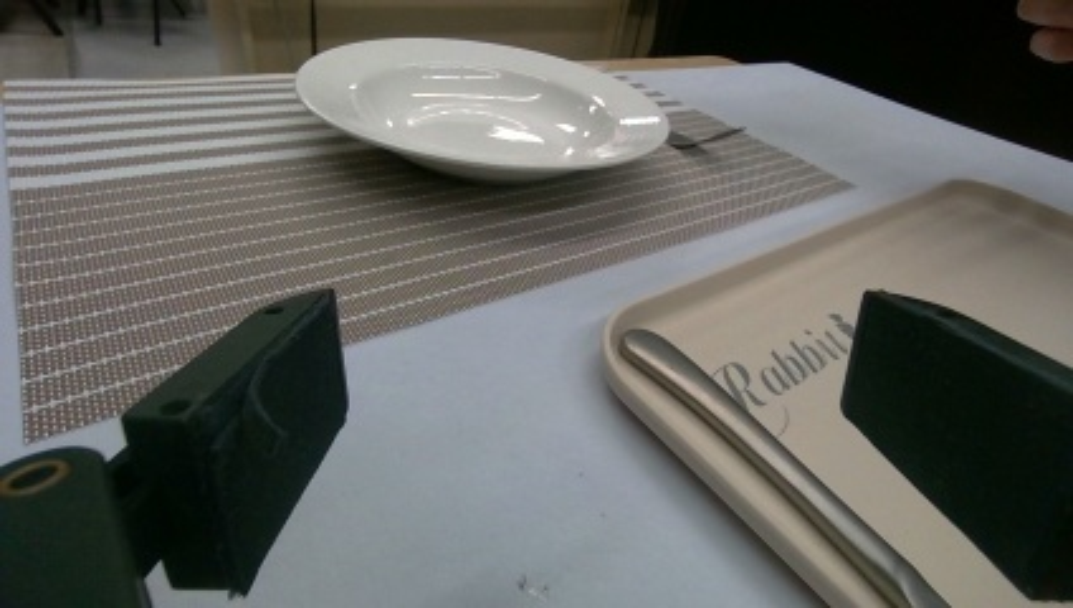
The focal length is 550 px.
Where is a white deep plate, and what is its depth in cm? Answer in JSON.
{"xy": [484, 105], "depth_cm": 37.6}
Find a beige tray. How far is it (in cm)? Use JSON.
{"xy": [962, 254], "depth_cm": 31.6}
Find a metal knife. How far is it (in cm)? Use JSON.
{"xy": [770, 462], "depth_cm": 16.6}
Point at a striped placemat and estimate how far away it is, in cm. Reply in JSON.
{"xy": [191, 229], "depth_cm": 23.0}
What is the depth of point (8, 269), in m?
0.194
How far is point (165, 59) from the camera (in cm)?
230.8
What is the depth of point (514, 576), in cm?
13.7
